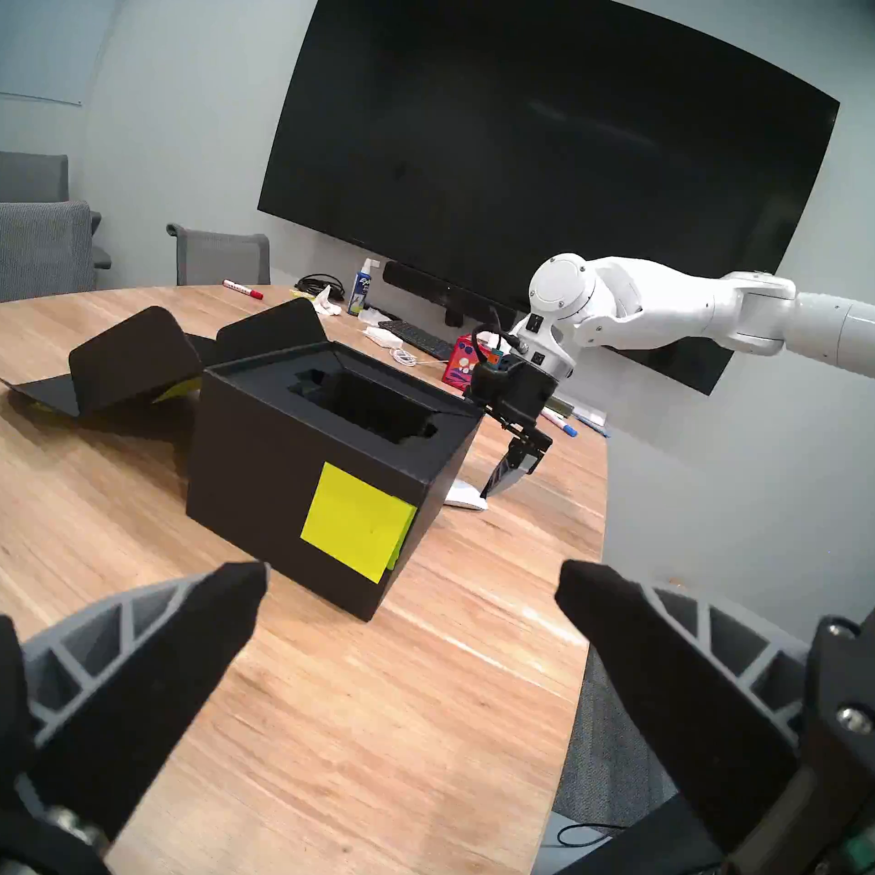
narrower than 10 cm, the yellow-green sticky note at (359, 531)? True or false?
Answer: True.
distance camera the yellow-green sticky note at (359, 531)
Answer: Looking through the camera, the yellow-green sticky note at (359, 531) is about 35.0 cm away.
